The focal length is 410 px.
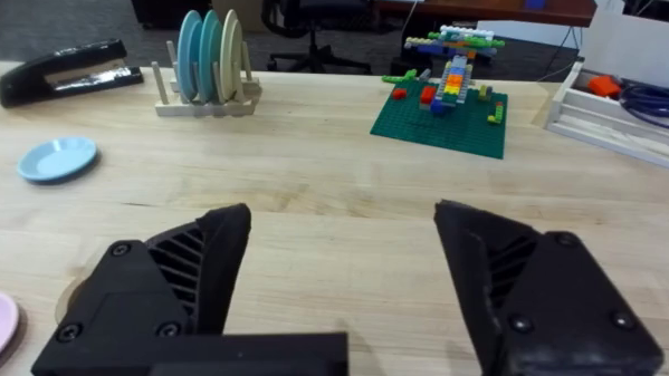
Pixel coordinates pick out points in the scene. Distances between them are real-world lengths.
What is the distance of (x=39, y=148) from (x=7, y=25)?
3.71 m

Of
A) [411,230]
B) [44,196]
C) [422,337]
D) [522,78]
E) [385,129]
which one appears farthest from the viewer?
[522,78]

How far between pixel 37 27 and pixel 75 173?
3.60 meters

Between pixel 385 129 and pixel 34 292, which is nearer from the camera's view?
pixel 34 292

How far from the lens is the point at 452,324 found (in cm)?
31.5

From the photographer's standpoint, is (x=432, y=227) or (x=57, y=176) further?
(x=57, y=176)

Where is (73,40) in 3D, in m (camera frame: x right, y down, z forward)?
(-1.896, -1.072, 2.966)

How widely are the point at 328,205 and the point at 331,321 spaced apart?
0.427 feet

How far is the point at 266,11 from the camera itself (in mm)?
2019

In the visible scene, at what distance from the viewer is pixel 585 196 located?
42.6 cm

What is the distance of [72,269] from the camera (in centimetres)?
35.6

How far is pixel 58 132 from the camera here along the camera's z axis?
1.699ft

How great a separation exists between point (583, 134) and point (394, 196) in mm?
266

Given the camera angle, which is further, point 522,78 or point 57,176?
point 522,78

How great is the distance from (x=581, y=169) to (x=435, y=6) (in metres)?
0.92

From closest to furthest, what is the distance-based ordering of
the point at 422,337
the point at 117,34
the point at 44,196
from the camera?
the point at 422,337, the point at 44,196, the point at 117,34

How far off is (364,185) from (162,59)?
271.2 cm

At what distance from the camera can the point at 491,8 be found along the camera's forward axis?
1183 millimetres

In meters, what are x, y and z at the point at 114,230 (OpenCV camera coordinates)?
(-0.209, 0.040, 0.391)

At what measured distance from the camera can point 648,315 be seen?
320mm

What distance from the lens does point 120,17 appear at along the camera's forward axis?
10.910 ft

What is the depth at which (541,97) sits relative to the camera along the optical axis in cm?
58.8

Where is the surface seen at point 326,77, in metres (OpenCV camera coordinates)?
(-0.012, -0.172, 0.631)
